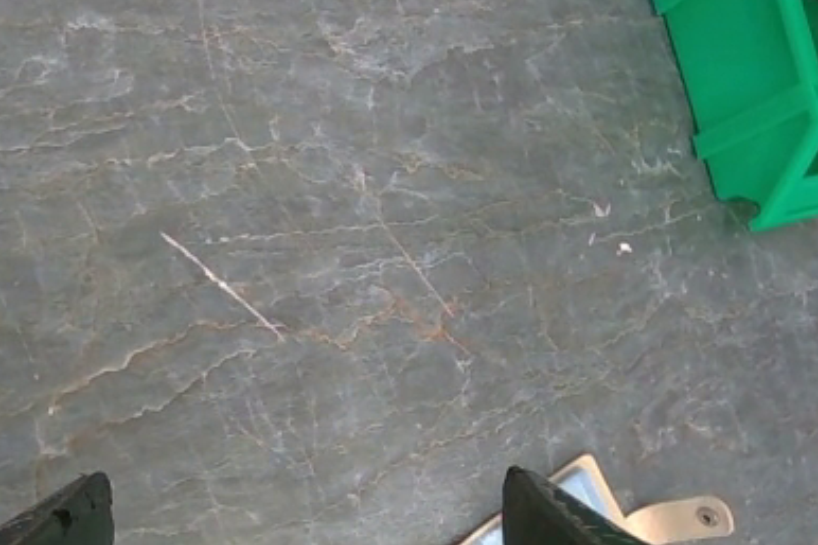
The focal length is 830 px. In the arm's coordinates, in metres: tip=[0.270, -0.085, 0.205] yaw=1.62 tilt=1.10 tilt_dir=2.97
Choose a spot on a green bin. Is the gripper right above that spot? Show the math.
Green bin: pixel (814, 117)
Going straight down, the gripper lands at: (118, 525)
Gap right in the image ≈ 0.324 m
Gap up in the image ≈ 0.201 m
Image right, in the arm's axes = (cos(yaw), sin(yaw)) = (cos(1.62), sin(1.62)) = (-0.049, 0.999)
Image up, in the arm's axes = (-sin(yaw), cos(yaw)) = (-0.999, -0.049)
Move = gap right · image right + gap up · image up = 0.324 · (-0.049, 0.999) + 0.201 · (-0.999, -0.049) = (-0.217, 0.314) m
Goal = tip + move = (0.270, -0.085) + (-0.217, 0.314) = (0.053, 0.229) m
Length of the move = √((-0.217)² + 0.314²) = 0.382 m
Lined up (within 0.02 m)? 0.382 ≥ 0.02, so no
